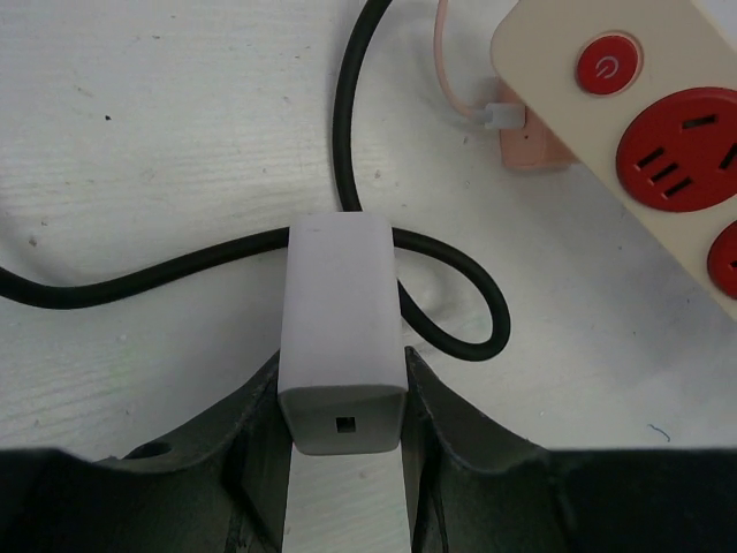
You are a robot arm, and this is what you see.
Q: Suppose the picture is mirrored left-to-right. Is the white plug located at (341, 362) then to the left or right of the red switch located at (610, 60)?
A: right
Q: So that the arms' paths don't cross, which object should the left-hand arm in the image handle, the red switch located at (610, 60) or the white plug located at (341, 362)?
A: the white plug
